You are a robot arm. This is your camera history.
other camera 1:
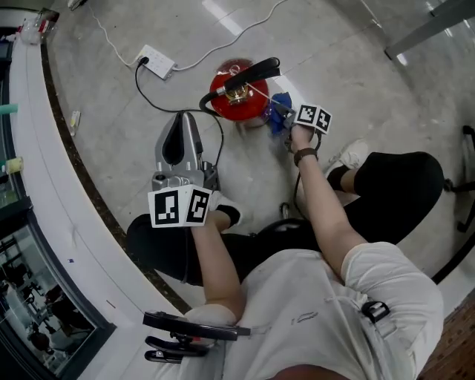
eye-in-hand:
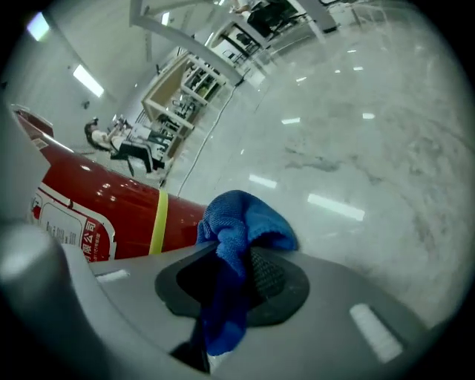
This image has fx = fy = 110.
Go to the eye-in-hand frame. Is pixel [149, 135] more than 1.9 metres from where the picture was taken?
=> yes
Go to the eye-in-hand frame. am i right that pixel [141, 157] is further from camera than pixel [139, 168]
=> no
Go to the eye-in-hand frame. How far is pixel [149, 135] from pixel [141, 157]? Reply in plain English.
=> Roughly 2.57 metres in a straight line.
